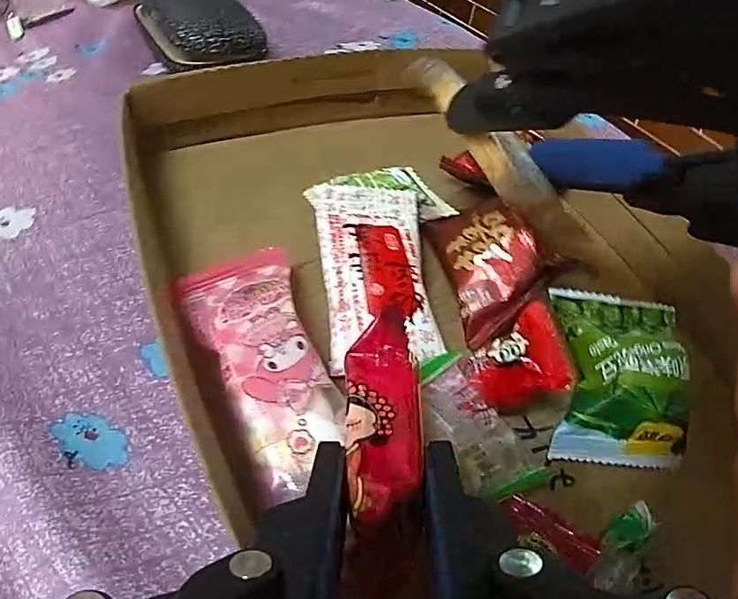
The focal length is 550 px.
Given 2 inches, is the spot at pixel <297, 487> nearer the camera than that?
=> no
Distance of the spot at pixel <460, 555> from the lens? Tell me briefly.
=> Roughly 3.1 inches.
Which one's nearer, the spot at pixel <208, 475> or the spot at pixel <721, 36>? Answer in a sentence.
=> Pretty sure it's the spot at pixel <721, 36>.
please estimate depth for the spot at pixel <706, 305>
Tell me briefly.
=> 8.1 inches or so.
